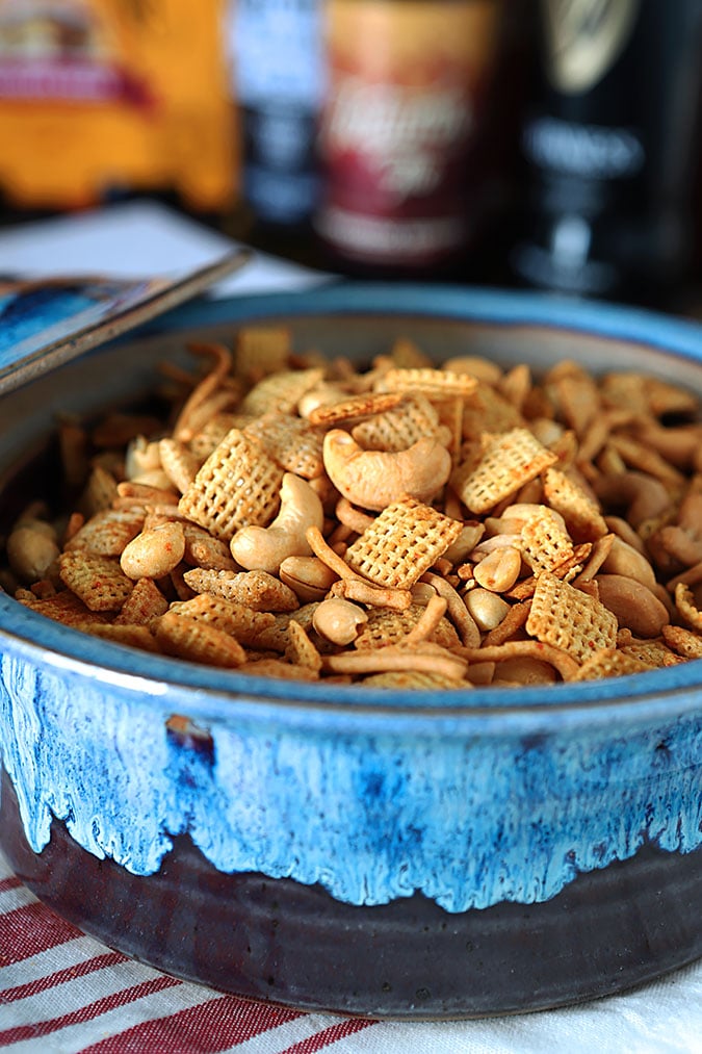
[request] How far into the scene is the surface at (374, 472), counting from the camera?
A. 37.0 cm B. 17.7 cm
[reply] A.
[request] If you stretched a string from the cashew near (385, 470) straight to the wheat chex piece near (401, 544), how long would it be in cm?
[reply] 1.9 cm.
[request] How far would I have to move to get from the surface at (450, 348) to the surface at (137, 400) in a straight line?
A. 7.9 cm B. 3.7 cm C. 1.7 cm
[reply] A.
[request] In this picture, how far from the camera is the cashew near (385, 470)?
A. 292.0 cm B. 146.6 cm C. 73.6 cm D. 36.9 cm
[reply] D.
